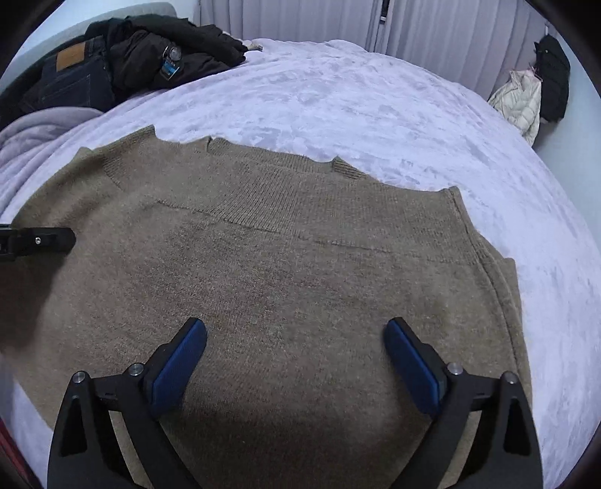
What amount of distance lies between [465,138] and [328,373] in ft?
1.352

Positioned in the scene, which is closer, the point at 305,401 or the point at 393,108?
the point at 305,401

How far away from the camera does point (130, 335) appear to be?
0.317 ft

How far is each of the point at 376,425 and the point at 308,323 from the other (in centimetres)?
6.2

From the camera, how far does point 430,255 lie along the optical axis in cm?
14.0

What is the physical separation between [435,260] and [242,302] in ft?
0.419

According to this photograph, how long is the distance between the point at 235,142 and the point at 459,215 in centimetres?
23.0

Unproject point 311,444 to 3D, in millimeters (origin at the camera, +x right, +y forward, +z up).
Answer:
(7, 75, -81)

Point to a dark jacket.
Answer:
(169, 52)

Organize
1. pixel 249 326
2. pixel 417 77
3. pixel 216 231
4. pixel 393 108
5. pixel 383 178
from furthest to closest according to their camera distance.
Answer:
pixel 417 77, pixel 393 108, pixel 383 178, pixel 216 231, pixel 249 326

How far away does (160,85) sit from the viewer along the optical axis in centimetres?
36.9

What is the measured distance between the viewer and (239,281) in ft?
0.401

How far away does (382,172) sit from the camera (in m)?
0.208

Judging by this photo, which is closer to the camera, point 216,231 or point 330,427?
point 330,427

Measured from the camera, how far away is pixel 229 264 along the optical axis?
0.419 feet

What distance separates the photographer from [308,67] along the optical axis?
44.0 cm

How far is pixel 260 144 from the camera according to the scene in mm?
220

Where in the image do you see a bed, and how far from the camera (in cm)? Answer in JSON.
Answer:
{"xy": [375, 98], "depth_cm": 33.6}

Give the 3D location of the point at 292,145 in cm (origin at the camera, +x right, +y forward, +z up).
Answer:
(-0.2, 22.2, 11.6)
